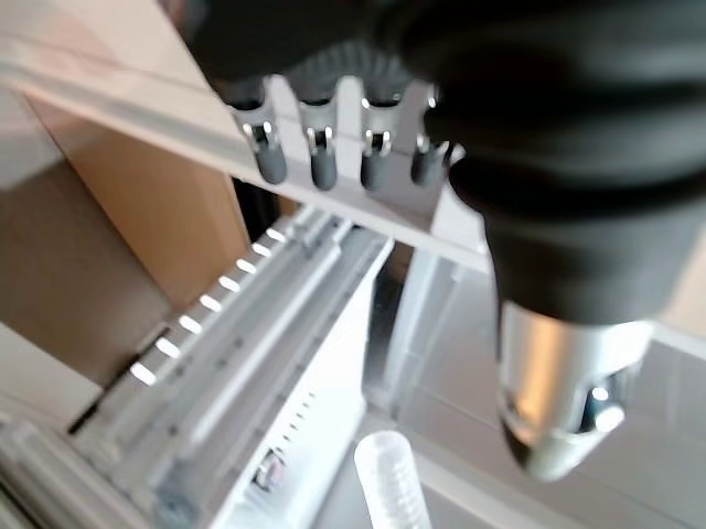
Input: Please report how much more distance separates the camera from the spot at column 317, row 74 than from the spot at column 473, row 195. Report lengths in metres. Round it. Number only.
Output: 0.02
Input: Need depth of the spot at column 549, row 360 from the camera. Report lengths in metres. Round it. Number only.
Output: 0.07
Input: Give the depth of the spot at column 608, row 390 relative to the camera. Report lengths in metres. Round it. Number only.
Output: 0.07
